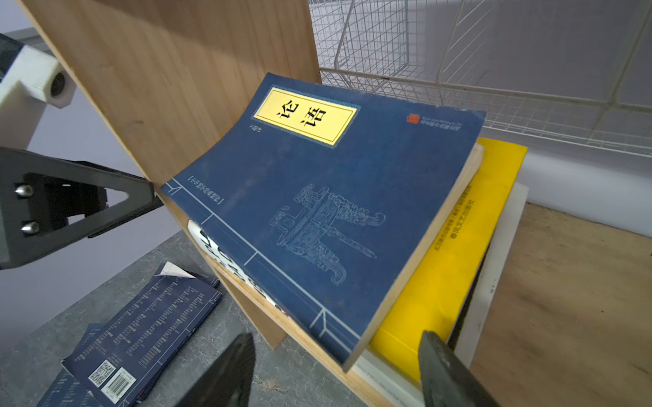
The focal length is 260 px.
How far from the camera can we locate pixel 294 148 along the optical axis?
0.18 meters

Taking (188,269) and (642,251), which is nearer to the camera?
(642,251)

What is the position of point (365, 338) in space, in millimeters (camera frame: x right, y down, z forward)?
(16, 51, 104)

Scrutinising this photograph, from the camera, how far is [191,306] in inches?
17.68

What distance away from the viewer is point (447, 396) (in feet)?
0.22

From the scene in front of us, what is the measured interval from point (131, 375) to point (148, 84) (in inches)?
15.68

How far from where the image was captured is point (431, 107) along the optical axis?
14.9 centimetres

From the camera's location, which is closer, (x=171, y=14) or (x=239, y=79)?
(x=171, y=14)

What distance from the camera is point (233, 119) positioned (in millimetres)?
231

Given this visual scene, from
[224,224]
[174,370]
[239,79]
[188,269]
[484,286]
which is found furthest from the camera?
[188,269]

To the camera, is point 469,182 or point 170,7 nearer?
point 469,182

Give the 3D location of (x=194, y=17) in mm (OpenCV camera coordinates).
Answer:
(-93, -124, 186)

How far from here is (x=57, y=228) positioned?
0.17 m

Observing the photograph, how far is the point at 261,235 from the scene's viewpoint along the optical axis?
147mm

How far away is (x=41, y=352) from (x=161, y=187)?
0.52 meters

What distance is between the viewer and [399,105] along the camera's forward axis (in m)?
0.16

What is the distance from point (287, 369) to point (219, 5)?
39.8cm

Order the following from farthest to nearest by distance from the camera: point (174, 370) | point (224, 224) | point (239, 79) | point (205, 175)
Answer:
point (174, 370), point (239, 79), point (205, 175), point (224, 224)

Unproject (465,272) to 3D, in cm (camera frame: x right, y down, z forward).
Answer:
(6.4, 2.9, 11.6)

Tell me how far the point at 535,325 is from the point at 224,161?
0.24 metres

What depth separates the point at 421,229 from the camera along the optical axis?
0.388 feet

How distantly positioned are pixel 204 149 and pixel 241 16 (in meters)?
0.10

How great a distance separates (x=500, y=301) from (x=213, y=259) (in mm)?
232
